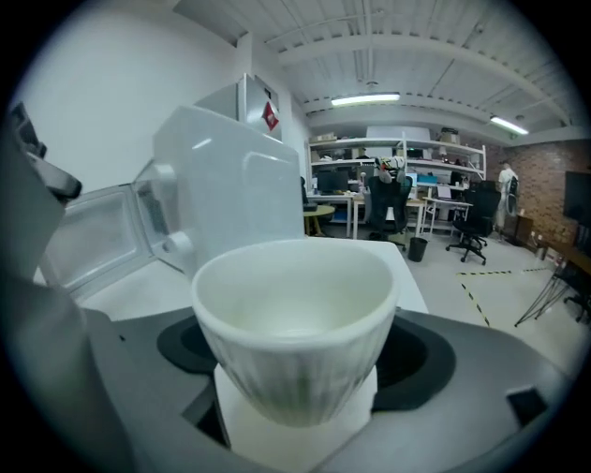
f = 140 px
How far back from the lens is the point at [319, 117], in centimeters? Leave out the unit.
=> 287.4
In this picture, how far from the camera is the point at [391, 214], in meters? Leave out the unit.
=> 1.514
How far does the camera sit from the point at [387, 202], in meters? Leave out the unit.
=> 1.481
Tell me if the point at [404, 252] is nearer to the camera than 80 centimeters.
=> Nope
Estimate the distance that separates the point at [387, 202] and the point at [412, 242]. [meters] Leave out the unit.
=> 0.657
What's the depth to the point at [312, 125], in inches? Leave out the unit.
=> 119.1
